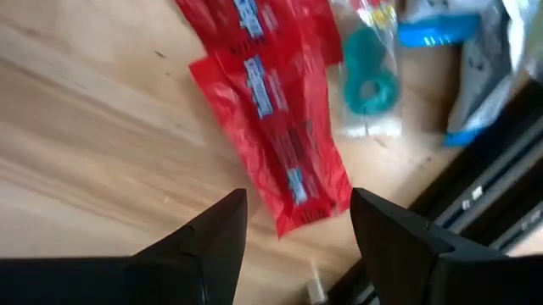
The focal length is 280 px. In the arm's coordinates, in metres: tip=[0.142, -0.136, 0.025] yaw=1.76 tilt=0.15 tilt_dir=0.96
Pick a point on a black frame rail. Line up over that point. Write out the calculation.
Black frame rail: at (475, 211)
Going straight down, the gripper lands at: (293, 168)
Gap right in the picture ≈ 0.111 m
Gap up in the picture ≈ -0.038 m
Picture right, in the arm's axes = (cos(yaw), sin(yaw)) = (cos(1.76), sin(1.76)) = (-0.188, 0.982)
Picture up, in the arm's axes = (-sin(yaw), cos(yaw)) = (-0.982, -0.188)
Move = gap right · picture right + gap up · picture up = 0.111 · (-0.188, 0.982) + (-0.038) · (-0.982, -0.188) = (0.016, 0.116) m
Goal = tip + move = (0.142, -0.136) + (0.016, 0.116) = (0.158, -0.020) m
Length of the move = √(0.016² + 0.116²) = 0.117 m
Already lined up (within 0.02 m)? 0.117 ≥ 0.02, so no
